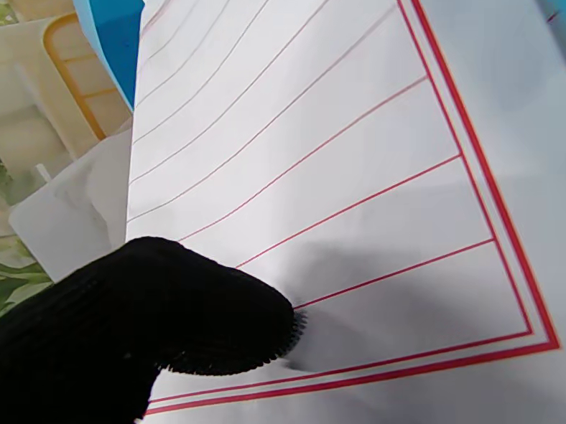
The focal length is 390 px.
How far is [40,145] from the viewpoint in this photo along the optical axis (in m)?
0.504

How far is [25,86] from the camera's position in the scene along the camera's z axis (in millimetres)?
517

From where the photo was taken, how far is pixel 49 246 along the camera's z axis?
47.4cm

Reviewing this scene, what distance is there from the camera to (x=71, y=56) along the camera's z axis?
55.2 centimetres

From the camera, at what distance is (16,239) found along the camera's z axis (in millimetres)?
463

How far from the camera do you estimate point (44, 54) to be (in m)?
0.539

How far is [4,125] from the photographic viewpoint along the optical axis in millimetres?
495

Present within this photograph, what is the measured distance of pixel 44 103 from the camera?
0.521 m

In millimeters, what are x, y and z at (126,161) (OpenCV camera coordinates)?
(-206, -66, 543)

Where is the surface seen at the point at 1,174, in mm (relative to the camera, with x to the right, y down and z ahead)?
(-324, -42, 477)

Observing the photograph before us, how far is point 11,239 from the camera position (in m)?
0.461

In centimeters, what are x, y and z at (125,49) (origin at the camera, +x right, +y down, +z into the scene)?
(-9.5, -9.8, 25.2)
